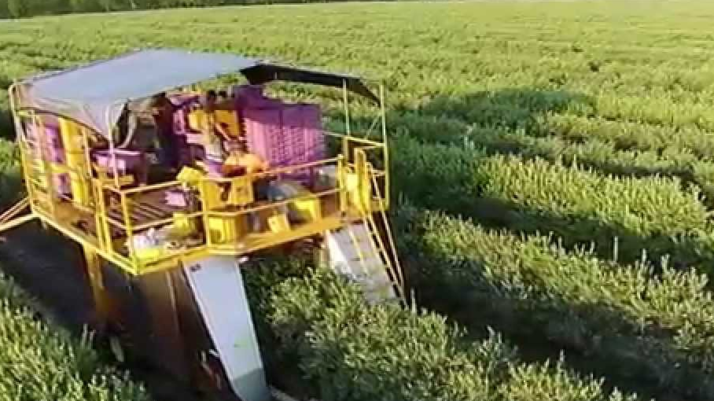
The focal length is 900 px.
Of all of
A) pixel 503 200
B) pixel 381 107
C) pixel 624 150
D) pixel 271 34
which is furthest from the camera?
pixel 271 34

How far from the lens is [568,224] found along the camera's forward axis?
9.21 meters

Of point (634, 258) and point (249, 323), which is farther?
point (634, 258)

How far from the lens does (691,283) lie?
710 cm

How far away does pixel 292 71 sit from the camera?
25.7 feet

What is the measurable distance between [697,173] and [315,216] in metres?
5.36

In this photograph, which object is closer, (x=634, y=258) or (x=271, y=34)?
(x=634, y=258)

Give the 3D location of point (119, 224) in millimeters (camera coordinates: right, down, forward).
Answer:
(-1783, 180, 6774)

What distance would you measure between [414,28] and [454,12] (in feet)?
42.4

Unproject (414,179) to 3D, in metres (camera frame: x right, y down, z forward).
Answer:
(0.70, -0.25, 10.96)

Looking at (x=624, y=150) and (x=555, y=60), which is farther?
(x=555, y=60)

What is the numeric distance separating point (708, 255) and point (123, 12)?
62232mm

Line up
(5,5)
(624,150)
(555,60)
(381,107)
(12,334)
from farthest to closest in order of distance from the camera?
(5,5) → (555,60) → (624,150) → (381,107) → (12,334)

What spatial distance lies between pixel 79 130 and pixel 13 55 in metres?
25.7

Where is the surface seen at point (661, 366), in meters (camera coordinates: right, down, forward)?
(2.25, 1.23, 6.69)

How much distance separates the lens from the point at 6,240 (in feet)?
37.2

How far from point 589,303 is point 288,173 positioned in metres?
2.71

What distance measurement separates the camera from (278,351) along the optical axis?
714 centimetres

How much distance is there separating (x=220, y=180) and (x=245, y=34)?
31.7 metres

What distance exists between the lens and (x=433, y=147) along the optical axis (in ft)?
38.9

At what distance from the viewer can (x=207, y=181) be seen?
680 cm

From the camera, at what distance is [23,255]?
10.8 m

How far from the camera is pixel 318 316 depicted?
22.3ft
